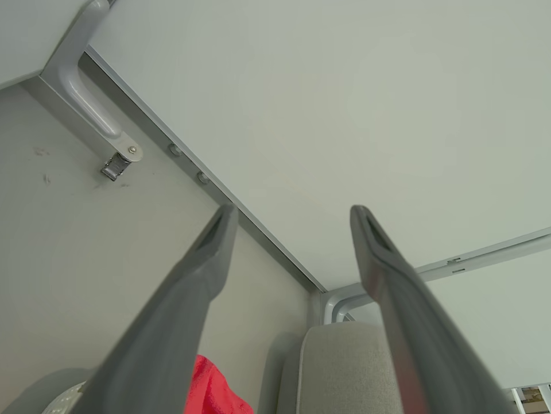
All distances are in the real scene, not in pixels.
<question>Please give distance of the point at (x=123, y=29) from the point at (x=50, y=317).</question>
<answer>51.1 cm</answer>
<question>Is the point at (x=123, y=29) more in the foreground than the point at (x=511, y=353)?</question>
<answer>yes</answer>
<question>Which sits in front relative to the camera, the point at (x=50, y=317) or the point at (x=244, y=342)?</question>
<answer>the point at (x=50, y=317)</answer>
<question>Please compute the straight-line distance between the point at (x=321, y=286) and the point at (x=74, y=37).</question>
<answer>87.5 cm</answer>
<question>I'd like the distance from the camera to the point at (x=321, y=286).</question>
<answer>94.4 cm</answer>
<question>Along the viewing direction, how far away is the point at (x=508, y=93)?</question>
<answer>47.6 cm</answer>
<question>what's the real distance the point at (x=511, y=353) to the point at (x=508, y=93)</question>
<answer>109.9 cm</answer>
